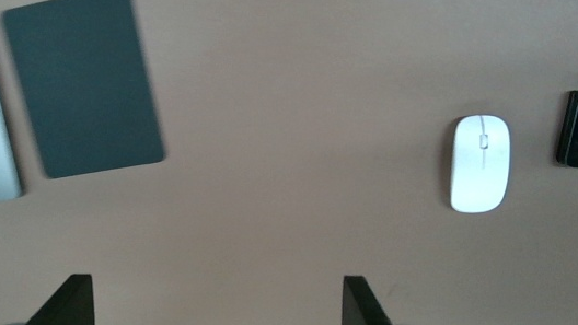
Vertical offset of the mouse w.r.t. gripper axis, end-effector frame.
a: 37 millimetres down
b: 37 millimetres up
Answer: b: 37 millimetres up
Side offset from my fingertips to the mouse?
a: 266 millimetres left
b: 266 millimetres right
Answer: b: 266 millimetres right
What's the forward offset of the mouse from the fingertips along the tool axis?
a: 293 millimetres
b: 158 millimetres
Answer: a: 293 millimetres
